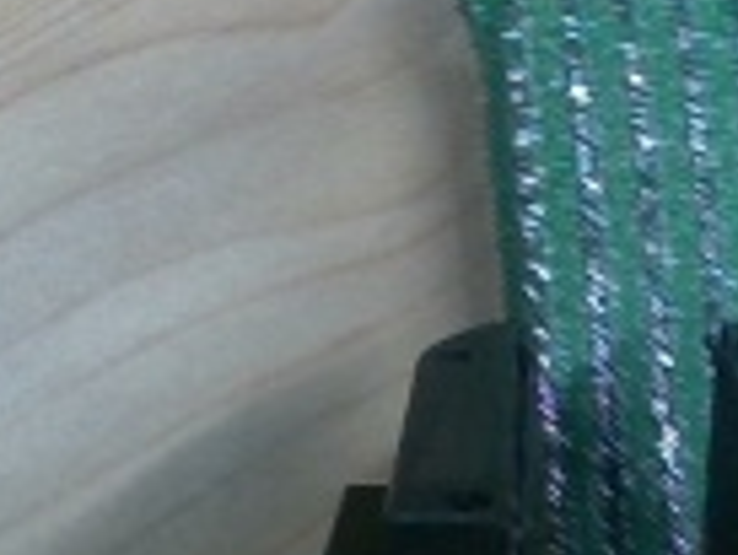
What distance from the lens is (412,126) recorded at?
141 millimetres

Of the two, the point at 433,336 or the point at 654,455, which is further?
the point at 433,336

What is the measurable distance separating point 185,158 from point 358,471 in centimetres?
4.2

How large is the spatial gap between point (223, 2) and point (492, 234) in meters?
0.04

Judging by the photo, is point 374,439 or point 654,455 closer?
point 654,455

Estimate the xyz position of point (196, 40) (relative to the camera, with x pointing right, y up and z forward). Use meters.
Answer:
(-0.020, 0.028, 0.145)

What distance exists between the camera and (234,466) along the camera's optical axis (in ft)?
0.43

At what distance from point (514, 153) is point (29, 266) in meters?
0.06

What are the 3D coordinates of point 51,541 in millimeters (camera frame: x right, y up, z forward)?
(-34, -29, 130)

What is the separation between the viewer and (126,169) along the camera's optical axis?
14.1cm

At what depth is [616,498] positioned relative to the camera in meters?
0.11

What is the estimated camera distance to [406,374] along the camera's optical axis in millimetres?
133

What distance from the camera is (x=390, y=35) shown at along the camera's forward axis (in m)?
0.14

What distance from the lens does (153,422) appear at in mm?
133

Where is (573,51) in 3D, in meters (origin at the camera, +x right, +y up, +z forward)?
(0.022, 0.024, 0.125)

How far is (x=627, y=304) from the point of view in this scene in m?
0.11

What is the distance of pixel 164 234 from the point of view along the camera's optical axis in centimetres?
13.8

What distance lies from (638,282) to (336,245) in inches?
1.49

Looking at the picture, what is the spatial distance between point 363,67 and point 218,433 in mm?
46

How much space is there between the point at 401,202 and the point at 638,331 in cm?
3.6
